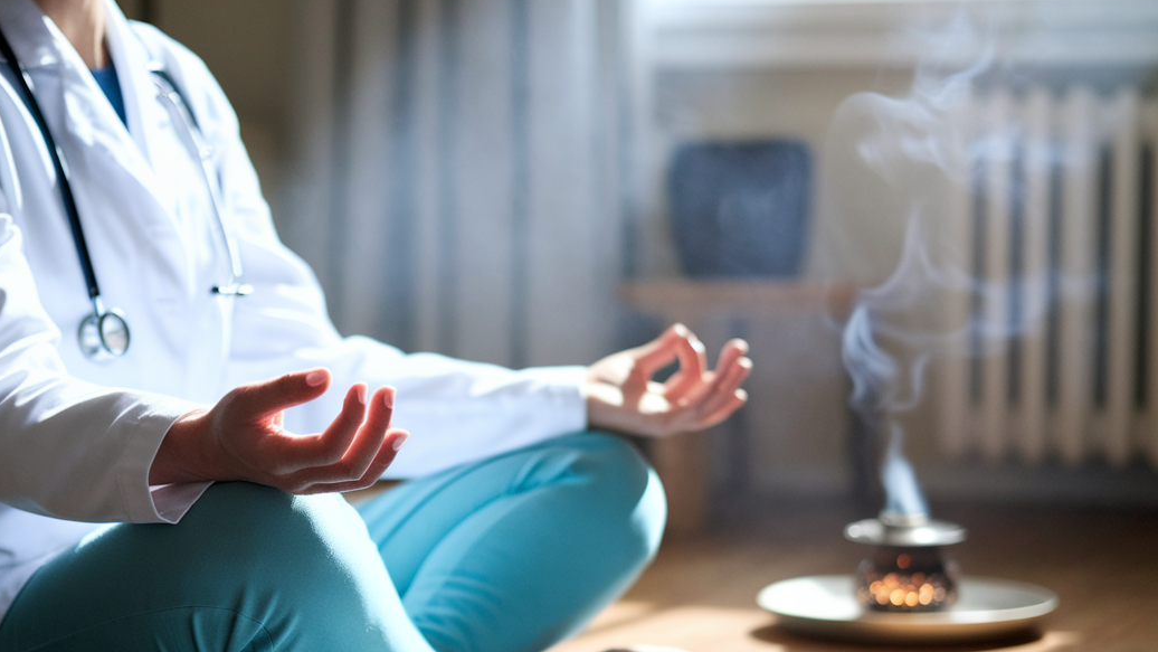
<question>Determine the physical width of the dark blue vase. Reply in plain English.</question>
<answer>Close to 0.7 ft.</answer>
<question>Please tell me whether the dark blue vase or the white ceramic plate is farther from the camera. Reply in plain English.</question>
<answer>It's the dark blue vase.</answer>
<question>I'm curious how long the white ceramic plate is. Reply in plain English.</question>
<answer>It measures roughly 1.0 ft.</answer>
